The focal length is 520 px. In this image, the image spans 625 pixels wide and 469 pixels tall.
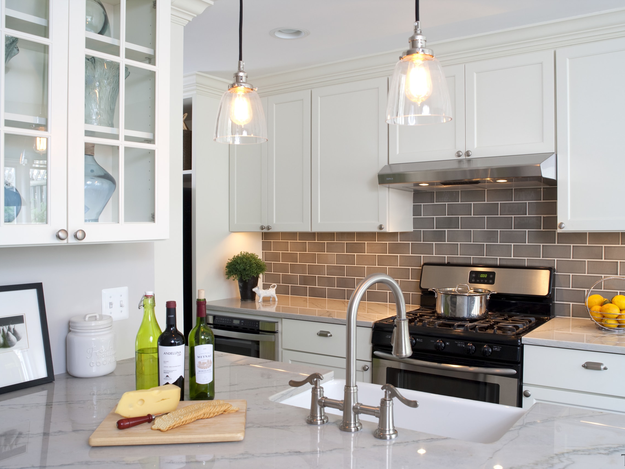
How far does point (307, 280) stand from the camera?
12.8 ft

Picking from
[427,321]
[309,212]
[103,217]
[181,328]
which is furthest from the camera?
[309,212]

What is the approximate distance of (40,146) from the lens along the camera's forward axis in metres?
1.50

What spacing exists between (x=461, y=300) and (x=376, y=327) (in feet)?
1.58

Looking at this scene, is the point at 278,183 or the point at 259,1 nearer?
the point at 259,1

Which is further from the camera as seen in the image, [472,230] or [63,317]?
[472,230]

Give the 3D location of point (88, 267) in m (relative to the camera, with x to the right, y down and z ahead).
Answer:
(-0.81, 0.12, 1.91)

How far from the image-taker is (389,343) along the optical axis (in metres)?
2.76

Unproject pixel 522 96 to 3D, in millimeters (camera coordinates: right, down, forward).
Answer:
(1101, -721, 2712)

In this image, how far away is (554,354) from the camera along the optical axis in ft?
7.64

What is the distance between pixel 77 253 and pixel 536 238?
2402 millimetres

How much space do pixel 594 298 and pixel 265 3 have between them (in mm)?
2117

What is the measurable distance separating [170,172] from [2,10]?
0.87 m

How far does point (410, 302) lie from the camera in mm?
3424

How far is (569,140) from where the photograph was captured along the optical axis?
2.60m

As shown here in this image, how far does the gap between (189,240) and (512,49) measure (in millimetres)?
2396

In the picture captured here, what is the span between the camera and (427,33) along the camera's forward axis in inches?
112

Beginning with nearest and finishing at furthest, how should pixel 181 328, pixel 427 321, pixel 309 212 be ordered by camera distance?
pixel 181 328 < pixel 427 321 < pixel 309 212

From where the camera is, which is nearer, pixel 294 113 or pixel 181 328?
pixel 181 328

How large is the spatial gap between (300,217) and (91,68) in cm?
205

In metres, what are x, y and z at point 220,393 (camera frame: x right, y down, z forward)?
(-0.27, 0.48, 1.58)

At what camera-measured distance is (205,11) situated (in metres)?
2.54

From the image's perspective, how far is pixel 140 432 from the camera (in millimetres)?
1251
